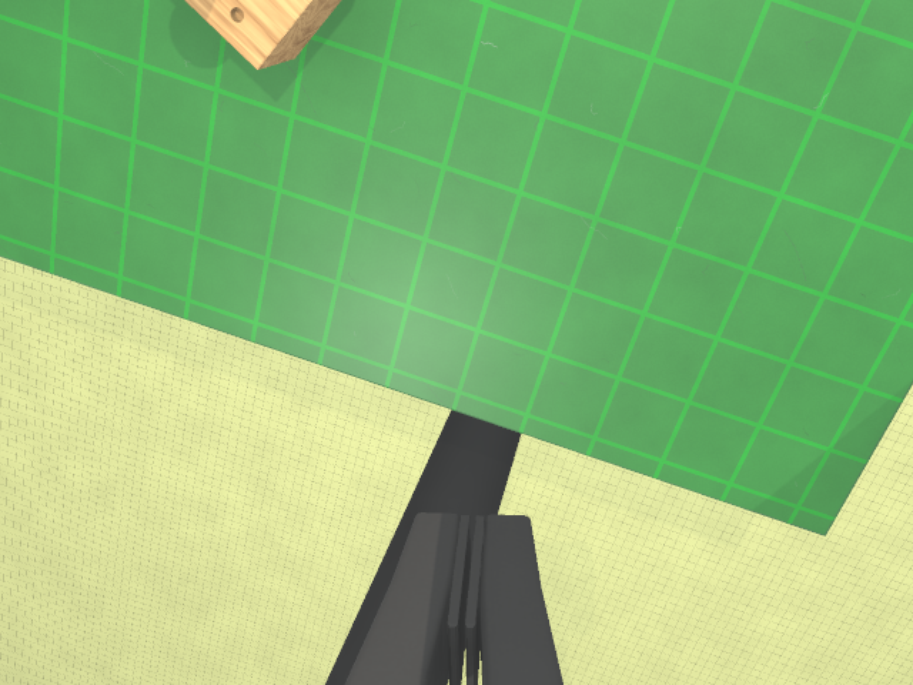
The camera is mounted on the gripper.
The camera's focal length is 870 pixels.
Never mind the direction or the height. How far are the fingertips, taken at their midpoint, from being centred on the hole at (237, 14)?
About 15.5 cm.
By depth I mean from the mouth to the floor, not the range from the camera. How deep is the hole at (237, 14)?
About 0.5 cm.
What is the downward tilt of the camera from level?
About 62°.
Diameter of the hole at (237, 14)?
About 0.6 cm.
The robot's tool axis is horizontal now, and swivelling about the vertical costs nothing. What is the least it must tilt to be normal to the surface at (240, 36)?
About 90°.
